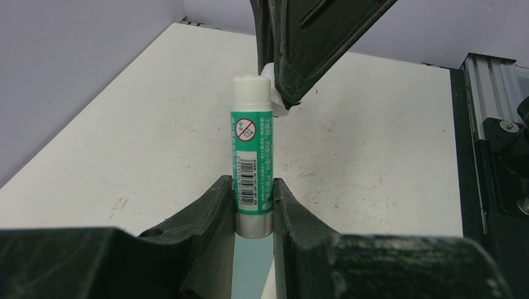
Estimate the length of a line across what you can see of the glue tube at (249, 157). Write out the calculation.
True size ≈ 1.7 cm
Endpoints: (232, 157), (272, 157)
Size in the image = 272 - 232 = 40 px
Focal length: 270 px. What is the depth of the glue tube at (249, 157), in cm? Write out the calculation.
Distance from the camera = focal length × true size / size in the image = 270 × 1.7 / 40 = 11.5 cm
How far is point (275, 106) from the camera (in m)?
0.130
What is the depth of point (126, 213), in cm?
40.8
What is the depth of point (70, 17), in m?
0.481
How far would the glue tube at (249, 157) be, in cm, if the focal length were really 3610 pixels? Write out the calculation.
Distance from the camera = focal length × true size / size in the image = 3610 × 1.7 / 40 = 153.4 cm
